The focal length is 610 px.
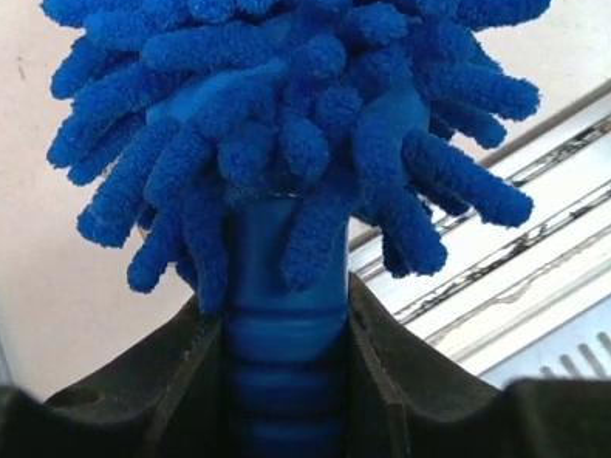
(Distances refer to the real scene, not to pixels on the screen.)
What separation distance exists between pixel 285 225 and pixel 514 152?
0.255m

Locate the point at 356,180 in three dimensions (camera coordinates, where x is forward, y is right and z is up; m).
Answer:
(0.108, 0.009, 0.009)

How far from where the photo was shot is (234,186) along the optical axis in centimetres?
11.2

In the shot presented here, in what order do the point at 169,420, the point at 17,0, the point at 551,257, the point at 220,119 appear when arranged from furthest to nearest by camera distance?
the point at 17,0, the point at 551,257, the point at 220,119, the point at 169,420

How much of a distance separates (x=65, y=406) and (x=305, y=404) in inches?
1.96

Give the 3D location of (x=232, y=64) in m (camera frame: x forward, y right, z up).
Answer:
(0.105, -0.013, 0.029)

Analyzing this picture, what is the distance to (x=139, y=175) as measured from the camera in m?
0.111

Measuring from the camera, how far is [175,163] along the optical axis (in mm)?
105

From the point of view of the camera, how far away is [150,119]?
0.371ft

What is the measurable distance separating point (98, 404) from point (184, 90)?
0.059 m

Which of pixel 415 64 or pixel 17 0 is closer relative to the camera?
pixel 415 64

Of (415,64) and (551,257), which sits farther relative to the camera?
(551,257)

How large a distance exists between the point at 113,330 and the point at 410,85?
28.4cm

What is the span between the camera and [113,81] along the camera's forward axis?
11.1cm

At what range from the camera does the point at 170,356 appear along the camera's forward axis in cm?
9.4

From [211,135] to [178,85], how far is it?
15 mm

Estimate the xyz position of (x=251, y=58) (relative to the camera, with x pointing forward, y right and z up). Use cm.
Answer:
(10.5, -0.9, 3.0)

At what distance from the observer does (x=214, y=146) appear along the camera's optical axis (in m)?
0.106

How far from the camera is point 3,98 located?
392mm

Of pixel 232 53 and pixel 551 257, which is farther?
pixel 551 257

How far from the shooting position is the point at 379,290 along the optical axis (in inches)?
12.97

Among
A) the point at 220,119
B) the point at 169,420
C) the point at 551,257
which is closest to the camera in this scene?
the point at 169,420

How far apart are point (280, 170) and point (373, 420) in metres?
0.045
